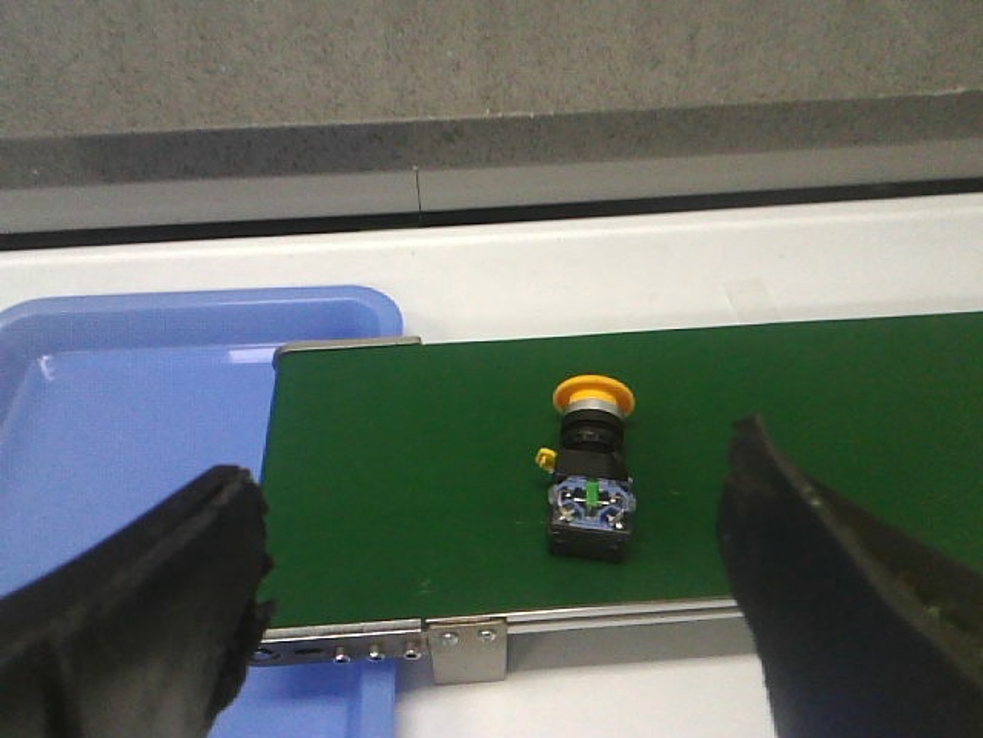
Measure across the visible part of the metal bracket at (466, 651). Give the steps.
Real size ~ 3.3 cm
Endpoints: (430, 651), (506, 651)
Size in the image = 506 - 430 = 76 px
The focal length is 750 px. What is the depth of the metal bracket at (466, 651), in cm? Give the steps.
Distance = focal length * real size / size in the image = 750 * 3.3 / 76 = 32.6 cm
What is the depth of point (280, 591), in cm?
31.8
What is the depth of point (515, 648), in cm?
34.4
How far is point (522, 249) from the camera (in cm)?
55.5
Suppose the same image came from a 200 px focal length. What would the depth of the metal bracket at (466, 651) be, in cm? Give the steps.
Distance = focal length * real size / size in the image = 200 * 3.3 / 76 = 8.7 cm
